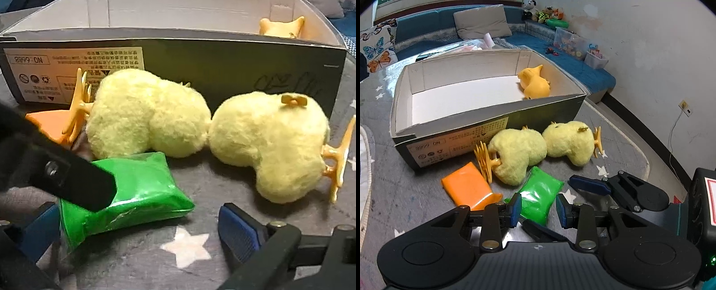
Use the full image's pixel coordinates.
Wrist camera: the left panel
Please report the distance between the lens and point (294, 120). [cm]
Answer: 16.4cm.
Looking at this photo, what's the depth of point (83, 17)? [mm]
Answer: 374mm.
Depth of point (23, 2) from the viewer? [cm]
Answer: 122.0cm.
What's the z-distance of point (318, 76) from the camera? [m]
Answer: 0.204m.
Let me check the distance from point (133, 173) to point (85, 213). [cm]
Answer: 3.4cm.
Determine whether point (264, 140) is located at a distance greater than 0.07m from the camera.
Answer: Yes.
